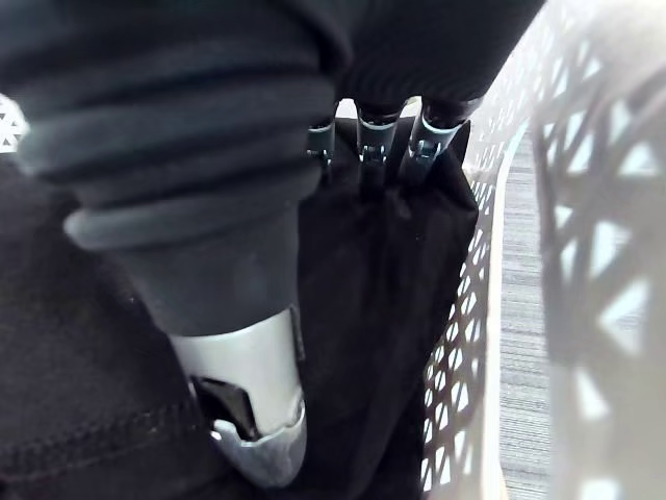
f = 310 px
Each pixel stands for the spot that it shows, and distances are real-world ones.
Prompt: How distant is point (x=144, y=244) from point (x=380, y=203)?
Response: Approximately 0.118 m

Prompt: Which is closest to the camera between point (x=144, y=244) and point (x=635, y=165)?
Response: Point (x=144, y=244)

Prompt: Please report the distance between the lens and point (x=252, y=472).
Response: Approximately 0.072 m

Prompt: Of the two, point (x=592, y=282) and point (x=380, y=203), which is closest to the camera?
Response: Point (x=592, y=282)

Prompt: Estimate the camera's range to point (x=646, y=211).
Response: Approximately 0.080 m

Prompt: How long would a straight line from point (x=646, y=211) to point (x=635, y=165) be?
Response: Approximately 0.015 m

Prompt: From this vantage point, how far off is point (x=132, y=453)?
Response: Approximately 0.083 m

